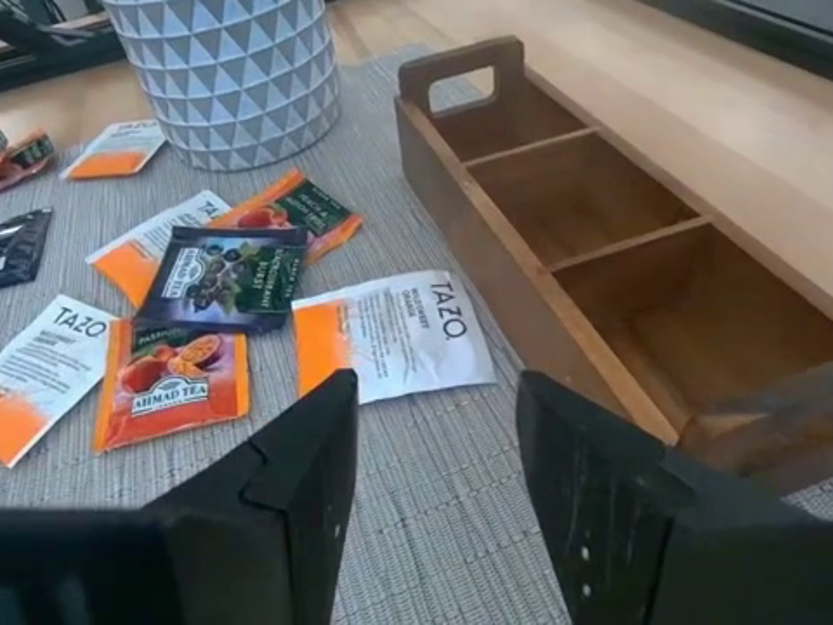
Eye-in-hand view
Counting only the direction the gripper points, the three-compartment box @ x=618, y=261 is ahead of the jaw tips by 0.093 m.
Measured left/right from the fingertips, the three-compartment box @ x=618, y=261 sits 0.068 m to the right.
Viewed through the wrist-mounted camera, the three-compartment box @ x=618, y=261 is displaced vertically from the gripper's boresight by 0.004 m up.
